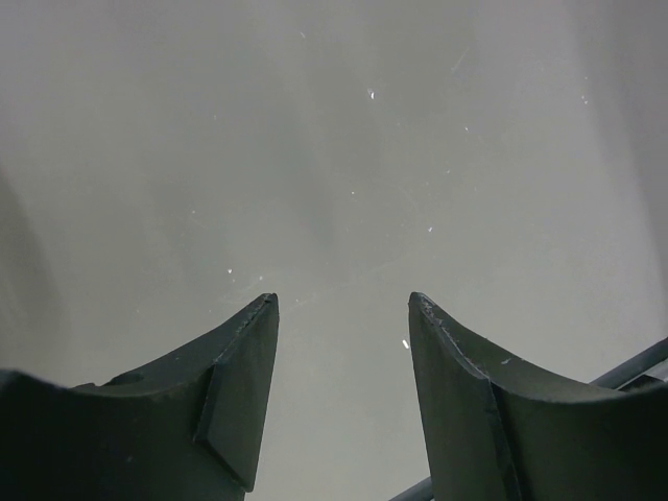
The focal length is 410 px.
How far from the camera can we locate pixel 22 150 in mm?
235

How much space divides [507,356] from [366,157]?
0.218 metres

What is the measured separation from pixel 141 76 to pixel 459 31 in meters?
0.219

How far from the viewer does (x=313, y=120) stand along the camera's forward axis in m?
0.275

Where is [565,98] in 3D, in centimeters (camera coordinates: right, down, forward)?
(18.0, -12.2, 32.2)

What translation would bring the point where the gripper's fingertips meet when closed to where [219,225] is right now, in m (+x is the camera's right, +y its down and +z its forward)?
(-0.080, -0.036, 0.119)

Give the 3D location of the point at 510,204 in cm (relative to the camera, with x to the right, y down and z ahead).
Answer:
(13.6, -3.7, 32.2)

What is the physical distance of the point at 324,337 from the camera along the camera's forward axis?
0.973ft

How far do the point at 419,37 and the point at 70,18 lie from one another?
0.219 meters

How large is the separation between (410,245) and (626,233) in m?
0.207

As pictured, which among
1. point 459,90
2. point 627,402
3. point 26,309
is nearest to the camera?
point 627,402

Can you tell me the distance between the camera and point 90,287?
0.829ft

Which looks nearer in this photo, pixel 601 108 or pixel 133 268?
pixel 133 268

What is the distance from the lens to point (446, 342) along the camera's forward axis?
97 millimetres

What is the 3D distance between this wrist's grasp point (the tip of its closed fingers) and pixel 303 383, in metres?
0.169

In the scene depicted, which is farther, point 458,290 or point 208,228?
point 458,290

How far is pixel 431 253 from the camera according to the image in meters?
0.310

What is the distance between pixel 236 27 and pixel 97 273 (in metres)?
0.178

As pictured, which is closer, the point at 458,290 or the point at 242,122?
the point at 242,122

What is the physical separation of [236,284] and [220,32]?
161mm

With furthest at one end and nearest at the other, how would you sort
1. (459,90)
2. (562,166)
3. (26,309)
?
(562,166) > (459,90) > (26,309)

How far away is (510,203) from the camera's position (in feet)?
1.055

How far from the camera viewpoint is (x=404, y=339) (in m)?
0.314

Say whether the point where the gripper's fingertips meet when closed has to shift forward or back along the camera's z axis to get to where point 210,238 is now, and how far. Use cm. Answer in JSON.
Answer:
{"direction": "forward", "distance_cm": 11.8}

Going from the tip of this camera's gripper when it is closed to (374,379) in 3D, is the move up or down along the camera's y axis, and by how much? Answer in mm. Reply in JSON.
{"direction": "down", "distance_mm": 79}

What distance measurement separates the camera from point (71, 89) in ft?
0.778

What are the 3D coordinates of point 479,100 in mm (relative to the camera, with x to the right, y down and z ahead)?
(105, -113, 303)
